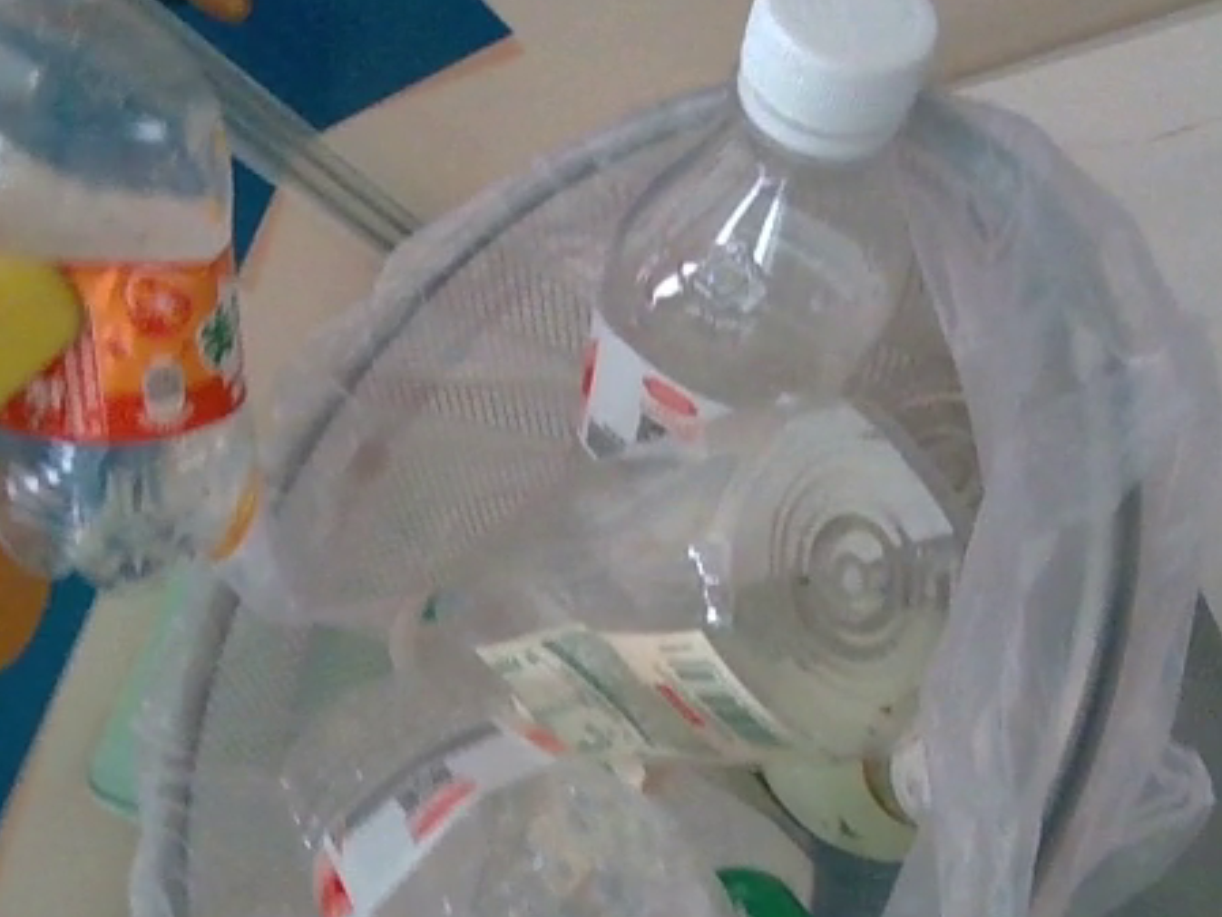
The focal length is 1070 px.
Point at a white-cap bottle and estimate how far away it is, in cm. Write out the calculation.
Location: (760, 268)
Edges: (673, 169), (899, 299)
Size in pixels = sqrt((899 - 673)^2 + (299 - 169)^2) = 261 px
Real size: about 5.1 cm
Depth = focal length * real size / size in pixels = 1070 * 5.1 / 261 = 20.9 cm
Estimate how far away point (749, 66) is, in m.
0.17
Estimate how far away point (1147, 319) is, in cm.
14.5
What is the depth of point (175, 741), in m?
0.31
